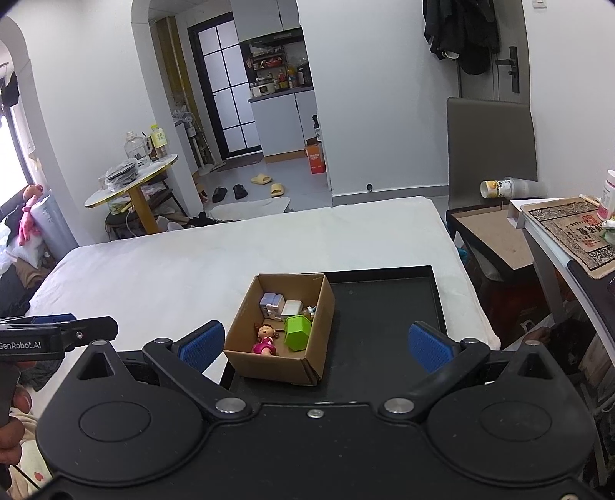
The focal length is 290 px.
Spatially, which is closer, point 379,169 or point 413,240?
point 413,240

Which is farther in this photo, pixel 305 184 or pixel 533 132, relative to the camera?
pixel 305 184

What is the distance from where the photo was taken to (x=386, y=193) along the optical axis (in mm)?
1887

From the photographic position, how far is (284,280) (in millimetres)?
589

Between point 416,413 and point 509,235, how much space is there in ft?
2.871

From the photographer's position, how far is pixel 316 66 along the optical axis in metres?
1.444

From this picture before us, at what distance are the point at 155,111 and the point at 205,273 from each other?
1.538 meters

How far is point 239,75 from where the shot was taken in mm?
2789

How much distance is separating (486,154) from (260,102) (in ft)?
7.932

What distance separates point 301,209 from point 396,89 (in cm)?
103.3

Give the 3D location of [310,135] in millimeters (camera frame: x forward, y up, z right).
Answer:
(2778, 1227, -60)

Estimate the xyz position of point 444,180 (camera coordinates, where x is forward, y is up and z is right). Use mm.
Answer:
(1795, 512, 882)

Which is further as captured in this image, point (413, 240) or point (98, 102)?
point (98, 102)

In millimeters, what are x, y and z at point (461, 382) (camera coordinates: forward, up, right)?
(66, -35, 39)

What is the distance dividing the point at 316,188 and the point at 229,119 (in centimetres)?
178.4

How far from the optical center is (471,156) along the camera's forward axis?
865 millimetres

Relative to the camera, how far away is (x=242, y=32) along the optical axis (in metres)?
2.196

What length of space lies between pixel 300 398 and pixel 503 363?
44.8 cm

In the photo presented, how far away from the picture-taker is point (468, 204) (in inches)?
36.45

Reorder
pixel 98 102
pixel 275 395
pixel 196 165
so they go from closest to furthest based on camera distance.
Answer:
pixel 275 395
pixel 98 102
pixel 196 165

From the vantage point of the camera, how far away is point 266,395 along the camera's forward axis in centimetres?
46.7

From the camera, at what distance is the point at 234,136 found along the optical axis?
326.3cm

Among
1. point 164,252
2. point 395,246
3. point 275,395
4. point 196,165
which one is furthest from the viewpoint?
point 196,165
